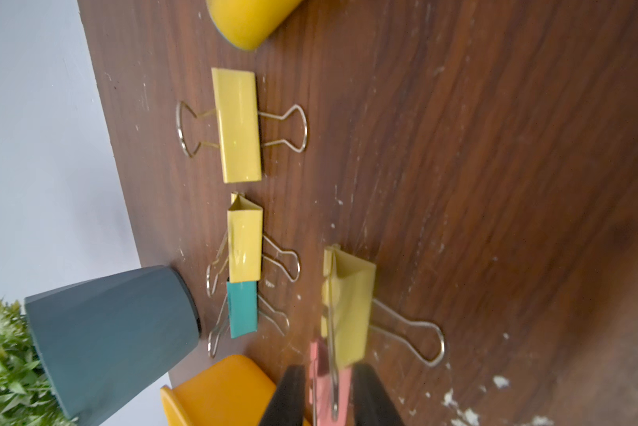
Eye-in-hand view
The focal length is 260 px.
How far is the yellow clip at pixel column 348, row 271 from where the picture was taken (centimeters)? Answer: 11.6
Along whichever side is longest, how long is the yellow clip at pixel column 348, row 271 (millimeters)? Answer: 55
